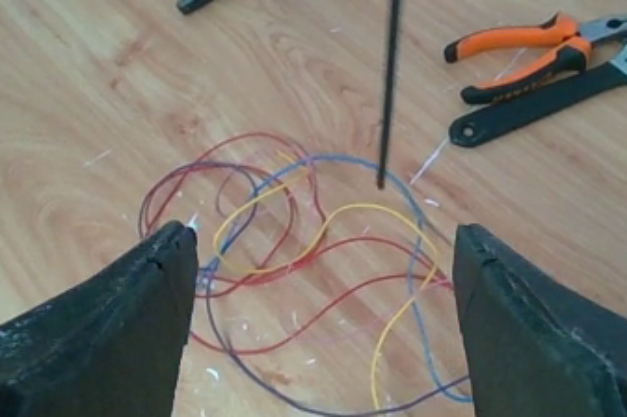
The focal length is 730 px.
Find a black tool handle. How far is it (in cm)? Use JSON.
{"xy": [492, 121], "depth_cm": 49.4}
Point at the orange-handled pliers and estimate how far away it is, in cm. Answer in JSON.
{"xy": [570, 38], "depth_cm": 50.9}
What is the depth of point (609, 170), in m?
0.474
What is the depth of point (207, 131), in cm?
52.1
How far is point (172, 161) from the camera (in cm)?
51.0
